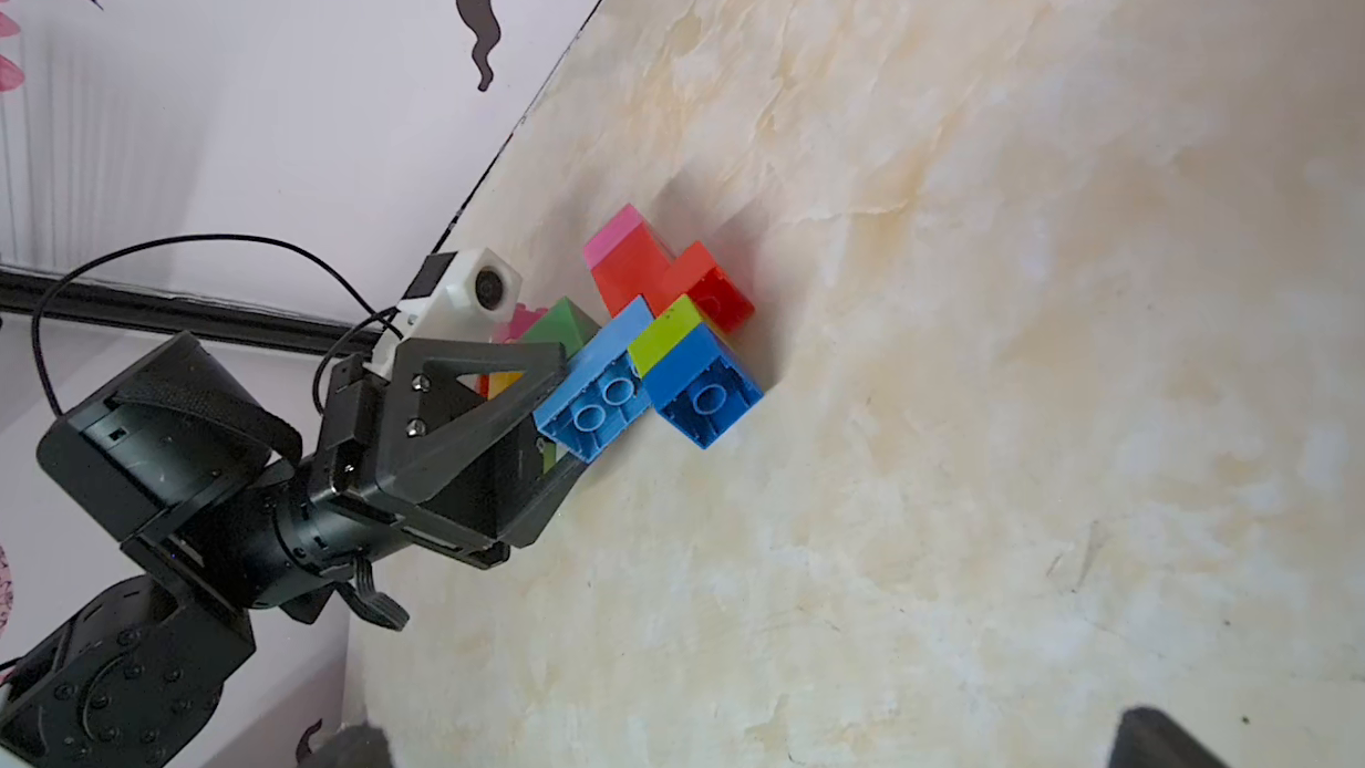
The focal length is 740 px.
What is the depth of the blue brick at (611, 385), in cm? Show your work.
Physical span: about 3.6 cm
Opposite edges: (578, 352), (640, 414)
Apparent span = sqrt((640 - 578)^2 + (414 - 352)^2) = 88 px
Distance from the camera = focal length * physical span / apparent span = 740 * 3.6 / 88 = 30.3 cm
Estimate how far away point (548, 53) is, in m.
0.599
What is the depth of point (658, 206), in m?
0.398
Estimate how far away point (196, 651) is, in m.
0.318
